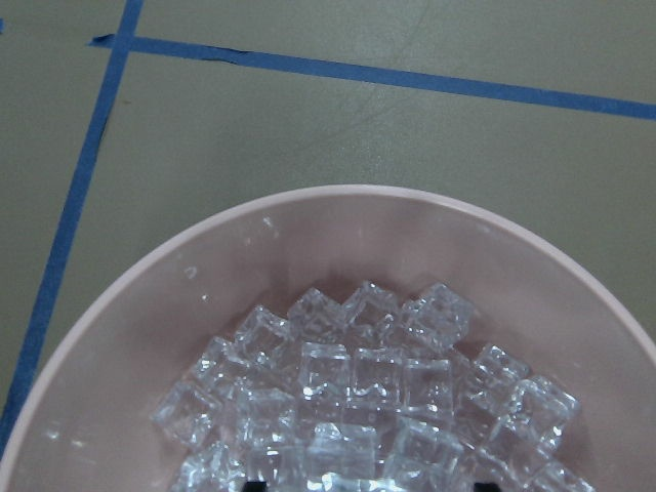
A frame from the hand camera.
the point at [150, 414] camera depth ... 0.187 m
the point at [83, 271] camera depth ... 0.240 m
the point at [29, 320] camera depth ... 0.233 m
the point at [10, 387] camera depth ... 0.225 m
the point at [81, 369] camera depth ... 0.145 m
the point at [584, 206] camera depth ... 0.255 m
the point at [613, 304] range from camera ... 0.145 m
